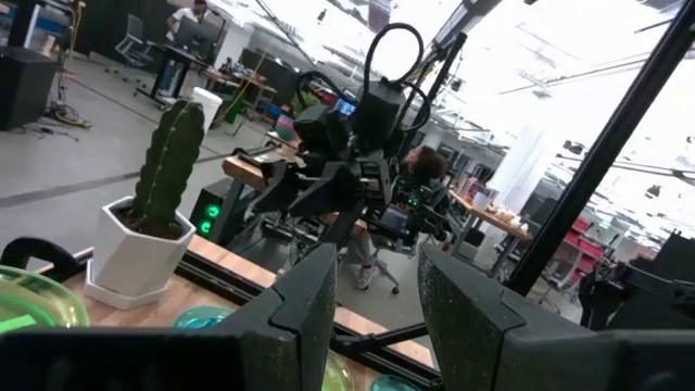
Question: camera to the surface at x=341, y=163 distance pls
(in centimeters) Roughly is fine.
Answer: Around 39 cm

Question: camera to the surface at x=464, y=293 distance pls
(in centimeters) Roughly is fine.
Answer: Around 7 cm

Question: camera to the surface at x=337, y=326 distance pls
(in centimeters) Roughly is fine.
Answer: Around 78 cm

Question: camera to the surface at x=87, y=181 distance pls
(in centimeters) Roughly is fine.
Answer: Around 269 cm

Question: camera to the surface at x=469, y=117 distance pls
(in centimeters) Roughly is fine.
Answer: Around 541 cm

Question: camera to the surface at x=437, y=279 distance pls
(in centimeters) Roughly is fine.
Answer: Around 9 cm

